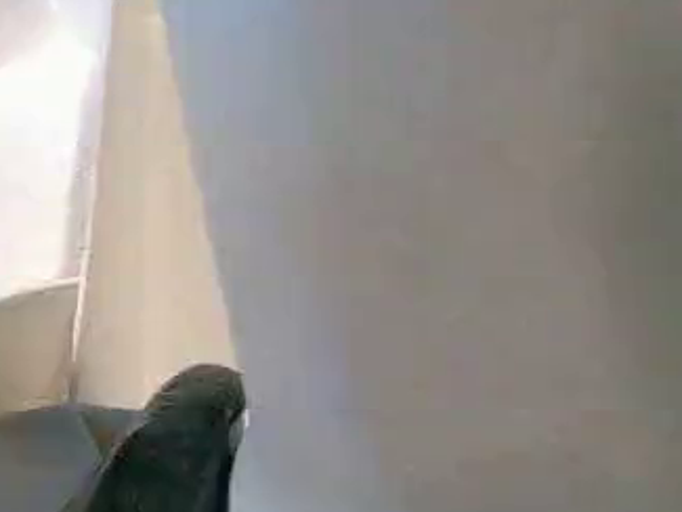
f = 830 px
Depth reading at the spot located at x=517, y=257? That's 2.0 inches.
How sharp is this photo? It is blurry and low in detail, with soft edges throughout.
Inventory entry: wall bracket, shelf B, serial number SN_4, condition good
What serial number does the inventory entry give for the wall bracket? SN_4
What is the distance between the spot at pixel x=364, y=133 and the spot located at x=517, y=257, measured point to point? ~0.5 inches
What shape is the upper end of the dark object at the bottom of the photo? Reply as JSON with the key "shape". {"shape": "rounded"}
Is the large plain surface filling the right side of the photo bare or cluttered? Bare
